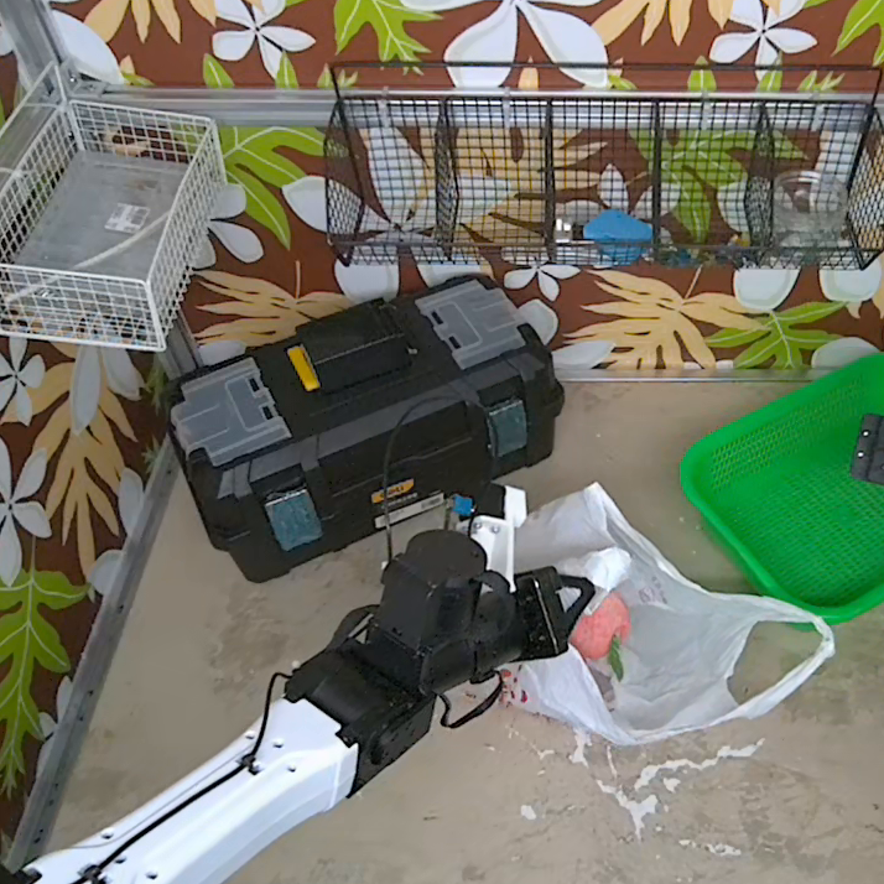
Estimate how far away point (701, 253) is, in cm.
96.3
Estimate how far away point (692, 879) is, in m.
0.832
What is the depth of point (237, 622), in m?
0.998
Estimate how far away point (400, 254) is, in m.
1.126
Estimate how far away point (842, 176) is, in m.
0.990
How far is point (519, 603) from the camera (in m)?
0.708
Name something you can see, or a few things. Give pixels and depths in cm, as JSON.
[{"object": "black wire basket", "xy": [508, 165], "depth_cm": 99.5}, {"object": "black tool case", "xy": [294, 453], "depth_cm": 92.0}, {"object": "blue object in rear basket", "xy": [619, 235], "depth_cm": 96.1}]
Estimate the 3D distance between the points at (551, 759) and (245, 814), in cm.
44.3
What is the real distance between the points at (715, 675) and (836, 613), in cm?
13.8
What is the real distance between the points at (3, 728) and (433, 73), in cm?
77.4
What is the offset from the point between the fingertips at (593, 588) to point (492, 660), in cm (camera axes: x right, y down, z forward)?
-7.8, 3.9, -10.9
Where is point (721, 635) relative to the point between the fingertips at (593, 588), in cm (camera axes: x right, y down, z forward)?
12.7, 6.0, 9.9
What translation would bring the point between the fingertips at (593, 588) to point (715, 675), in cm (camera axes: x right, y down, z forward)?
11.8, 9.5, 8.2
